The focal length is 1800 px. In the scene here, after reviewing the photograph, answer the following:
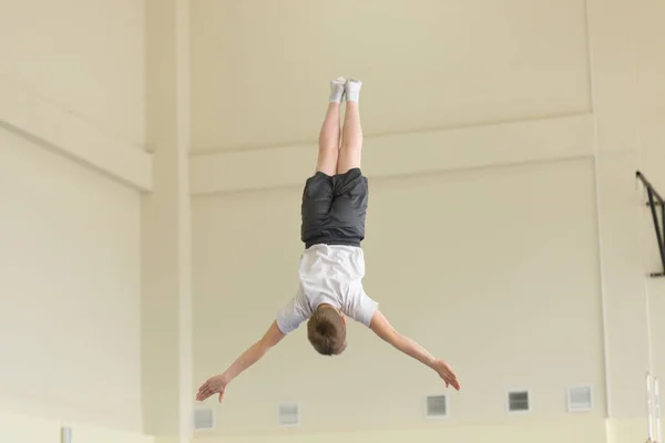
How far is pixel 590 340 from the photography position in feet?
48.9

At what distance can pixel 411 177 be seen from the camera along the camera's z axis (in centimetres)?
1599

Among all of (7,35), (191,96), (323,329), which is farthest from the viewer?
(191,96)

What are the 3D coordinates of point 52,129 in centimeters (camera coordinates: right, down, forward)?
(-221, -73, 1424)

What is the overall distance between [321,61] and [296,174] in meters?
1.12

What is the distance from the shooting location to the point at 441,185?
51.9 ft

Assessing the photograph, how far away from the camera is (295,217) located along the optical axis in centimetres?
1638

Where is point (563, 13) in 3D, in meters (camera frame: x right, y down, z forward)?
(2.01, -1.81, 15.70)

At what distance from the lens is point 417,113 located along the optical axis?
16.2 m

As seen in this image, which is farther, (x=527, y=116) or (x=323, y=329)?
(x=527, y=116)

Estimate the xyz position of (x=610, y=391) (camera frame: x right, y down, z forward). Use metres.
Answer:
(2.26, 1.39, 14.71)

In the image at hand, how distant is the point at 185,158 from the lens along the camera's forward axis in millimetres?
16866

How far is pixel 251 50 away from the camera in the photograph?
17.0 metres

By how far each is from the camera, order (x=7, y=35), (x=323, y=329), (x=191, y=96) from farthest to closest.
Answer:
(x=191, y=96), (x=7, y=35), (x=323, y=329)

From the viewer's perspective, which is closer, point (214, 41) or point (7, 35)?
point (7, 35)

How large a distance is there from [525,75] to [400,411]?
10.3ft

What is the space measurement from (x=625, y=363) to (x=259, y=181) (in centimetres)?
385

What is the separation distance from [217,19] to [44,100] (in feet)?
11.6

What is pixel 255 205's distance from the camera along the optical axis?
653 inches

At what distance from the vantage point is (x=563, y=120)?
15.4 m

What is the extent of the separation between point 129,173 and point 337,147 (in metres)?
5.65

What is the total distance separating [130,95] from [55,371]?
136 inches
